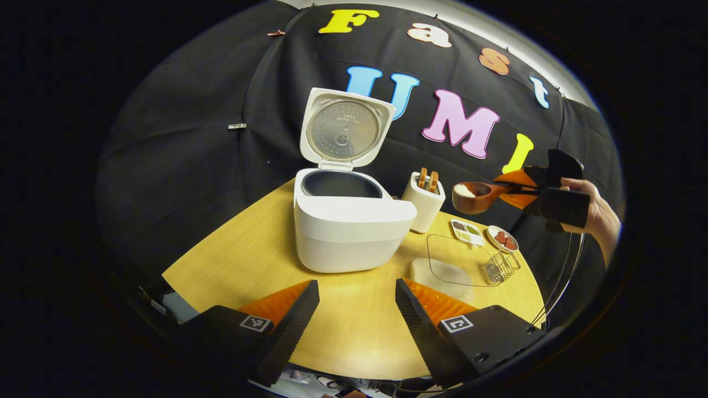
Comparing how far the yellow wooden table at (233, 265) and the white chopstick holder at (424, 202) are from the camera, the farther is the white chopstick holder.
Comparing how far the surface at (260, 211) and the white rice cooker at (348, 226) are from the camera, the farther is the surface at (260, 211).
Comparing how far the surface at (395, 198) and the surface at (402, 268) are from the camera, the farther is the surface at (395, 198).
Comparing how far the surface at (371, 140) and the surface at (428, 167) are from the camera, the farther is the surface at (428, 167).
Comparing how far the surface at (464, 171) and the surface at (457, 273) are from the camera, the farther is the surface at (464, 171).
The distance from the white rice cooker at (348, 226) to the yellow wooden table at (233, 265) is 28.7 centimetres.
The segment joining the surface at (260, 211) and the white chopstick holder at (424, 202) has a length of 51.0 centimetres.
